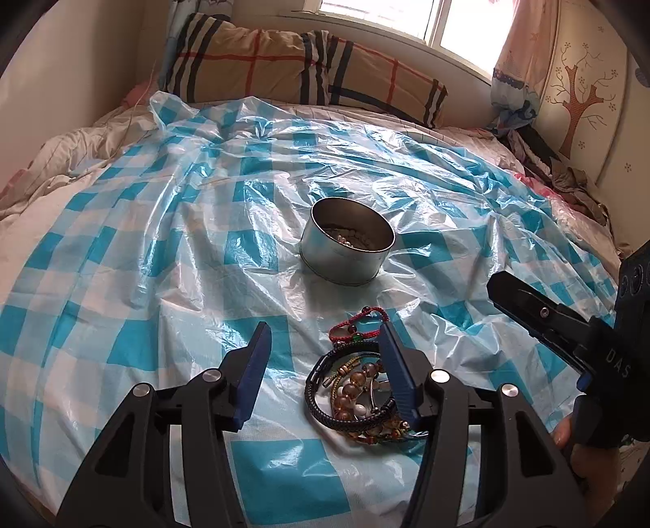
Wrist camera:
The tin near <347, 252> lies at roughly 24 centimeters from the camera.
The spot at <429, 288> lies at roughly 28 centimeters from the camera.
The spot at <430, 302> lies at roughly 26 centimeters from the camera.
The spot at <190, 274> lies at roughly 21 centimeters from the camera.
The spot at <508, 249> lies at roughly 37 centimeters from the camera.
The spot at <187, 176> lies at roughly 35 centimeters from the camera.
